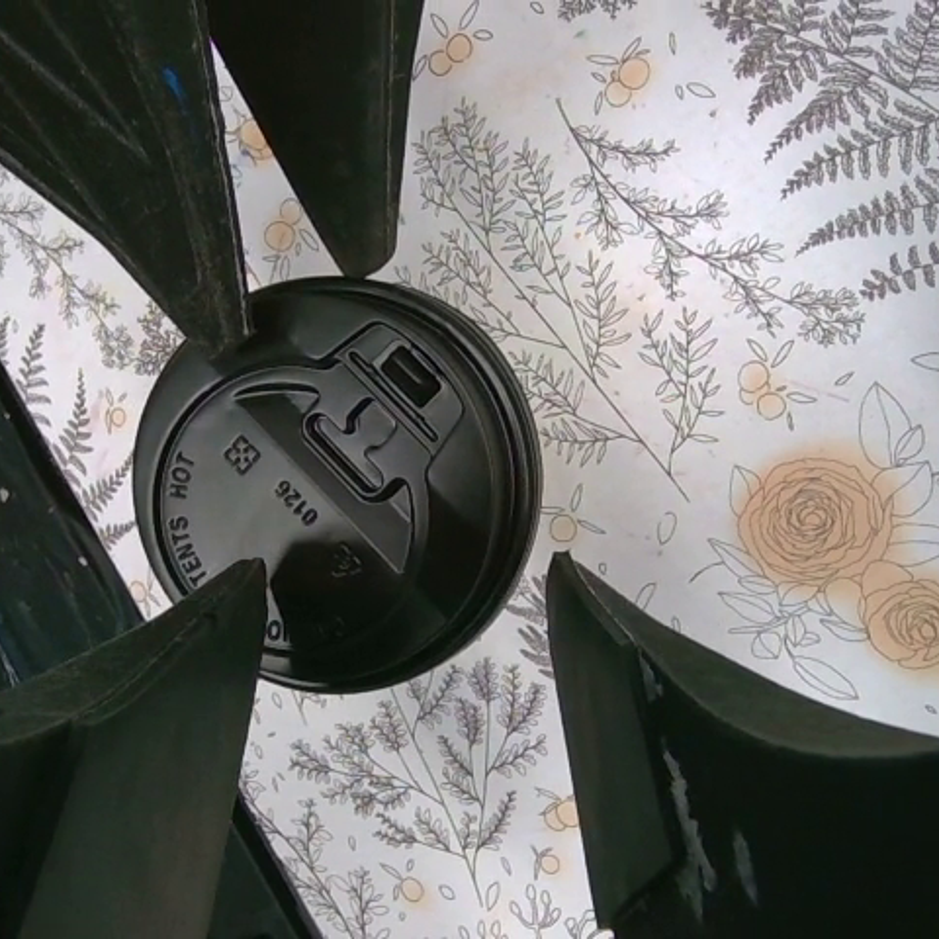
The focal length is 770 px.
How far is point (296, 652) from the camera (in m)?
0.154
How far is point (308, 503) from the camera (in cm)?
15.2
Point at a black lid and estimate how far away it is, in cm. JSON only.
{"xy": [355, 450], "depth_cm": 14.9}
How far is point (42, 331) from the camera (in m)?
0.331
